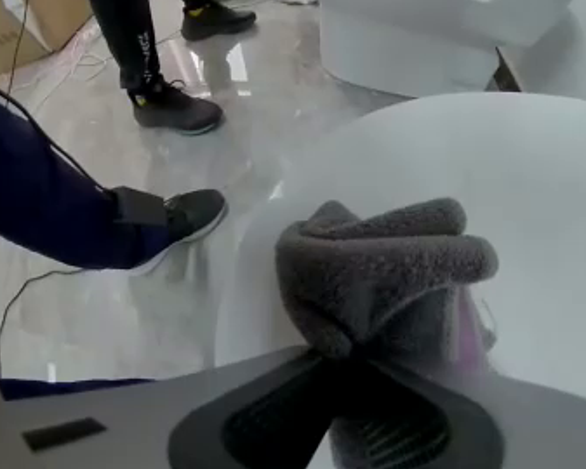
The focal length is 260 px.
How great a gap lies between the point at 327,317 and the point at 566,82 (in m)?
0.989

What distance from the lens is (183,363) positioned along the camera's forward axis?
1.848ft

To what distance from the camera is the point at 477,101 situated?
156 mm

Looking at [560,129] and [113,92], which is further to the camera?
[113,92]

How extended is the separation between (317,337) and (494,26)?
799 millimetres

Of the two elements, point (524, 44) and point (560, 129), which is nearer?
point (560, 129)

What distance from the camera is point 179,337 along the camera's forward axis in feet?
1.902

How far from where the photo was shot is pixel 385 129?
0.514ft

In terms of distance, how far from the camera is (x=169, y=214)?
582 mm

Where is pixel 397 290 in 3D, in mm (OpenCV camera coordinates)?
(37, 21, 88)

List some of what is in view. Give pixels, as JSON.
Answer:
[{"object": "grey bunched cloth", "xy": [378, 270]}]

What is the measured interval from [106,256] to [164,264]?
0.189m

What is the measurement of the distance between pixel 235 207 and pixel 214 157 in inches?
6.63

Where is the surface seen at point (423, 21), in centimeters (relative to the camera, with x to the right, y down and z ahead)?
(31.1, -54.3, 49.4)

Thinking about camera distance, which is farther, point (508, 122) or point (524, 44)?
point (524, 44)

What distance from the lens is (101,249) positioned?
1.399 feet

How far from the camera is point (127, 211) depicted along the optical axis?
0.457 meters

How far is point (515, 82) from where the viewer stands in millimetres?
670
